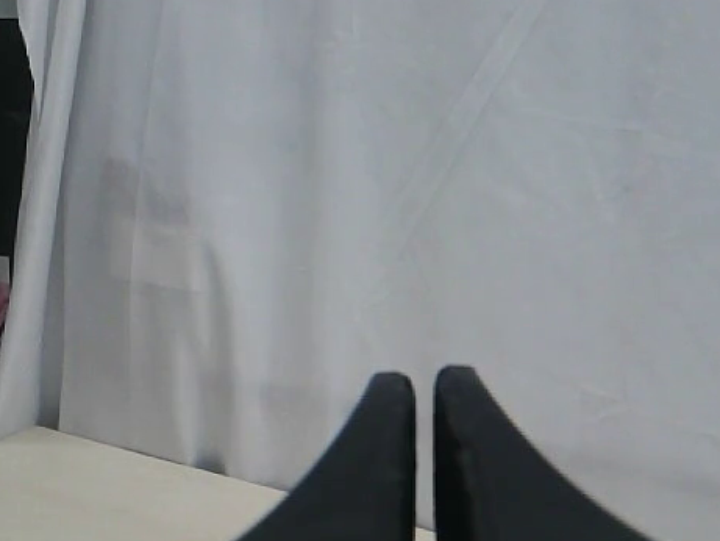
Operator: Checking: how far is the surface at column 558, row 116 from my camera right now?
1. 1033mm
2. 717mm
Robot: 2. 717mm
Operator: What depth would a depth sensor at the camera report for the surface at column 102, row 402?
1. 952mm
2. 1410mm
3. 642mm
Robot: 1. 952mm
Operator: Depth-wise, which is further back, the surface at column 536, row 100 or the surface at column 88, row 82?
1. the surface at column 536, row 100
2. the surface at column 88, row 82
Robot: 2. the surface at column 88, row 82
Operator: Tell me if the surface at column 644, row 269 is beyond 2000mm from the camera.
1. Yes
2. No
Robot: 2. No
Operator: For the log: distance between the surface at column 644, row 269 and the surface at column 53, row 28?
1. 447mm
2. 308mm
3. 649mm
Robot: 3. 649mm
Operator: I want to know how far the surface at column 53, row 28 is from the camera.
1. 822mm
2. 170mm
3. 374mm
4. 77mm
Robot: 1. 822mm
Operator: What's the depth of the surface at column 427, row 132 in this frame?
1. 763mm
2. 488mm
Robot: 1. 763mm
